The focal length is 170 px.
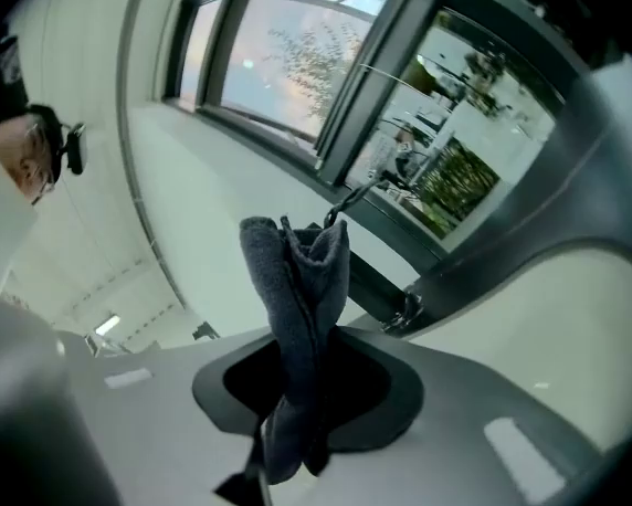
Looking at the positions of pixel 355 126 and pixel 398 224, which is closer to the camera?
pixel 355 126

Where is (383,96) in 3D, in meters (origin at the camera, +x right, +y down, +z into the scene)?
(0.192, -0.432, 0.337)

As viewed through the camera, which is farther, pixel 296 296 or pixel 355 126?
pixel 355 126

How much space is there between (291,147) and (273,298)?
61.3 centimetres

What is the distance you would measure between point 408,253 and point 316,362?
0.51 meters

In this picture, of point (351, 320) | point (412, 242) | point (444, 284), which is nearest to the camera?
point (444, 284)

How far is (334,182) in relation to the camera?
533mm

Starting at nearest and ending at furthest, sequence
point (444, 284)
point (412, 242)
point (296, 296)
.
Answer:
1. point (296, 296)
2. point (444, 284)
3. point (412, 242)

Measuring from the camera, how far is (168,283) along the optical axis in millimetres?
2401

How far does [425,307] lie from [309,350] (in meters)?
0.18

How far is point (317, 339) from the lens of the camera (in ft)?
0.29

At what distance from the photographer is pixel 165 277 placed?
87.79 inches

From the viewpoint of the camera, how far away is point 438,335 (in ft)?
0.51

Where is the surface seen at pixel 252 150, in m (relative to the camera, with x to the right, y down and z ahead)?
(-0.240, -0.385, 0.543)

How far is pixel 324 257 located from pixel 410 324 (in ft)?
0.58

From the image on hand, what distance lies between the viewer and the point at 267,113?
22.26 inches

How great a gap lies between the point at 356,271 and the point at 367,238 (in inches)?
10.91

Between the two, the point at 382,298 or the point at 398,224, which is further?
the point at 398,224

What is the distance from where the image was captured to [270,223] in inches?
3.78

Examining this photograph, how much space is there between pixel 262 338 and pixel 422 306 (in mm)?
206

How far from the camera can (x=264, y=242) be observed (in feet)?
0.30

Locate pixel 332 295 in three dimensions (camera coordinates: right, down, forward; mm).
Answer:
(9, 25, 96)

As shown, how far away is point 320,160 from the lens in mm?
507
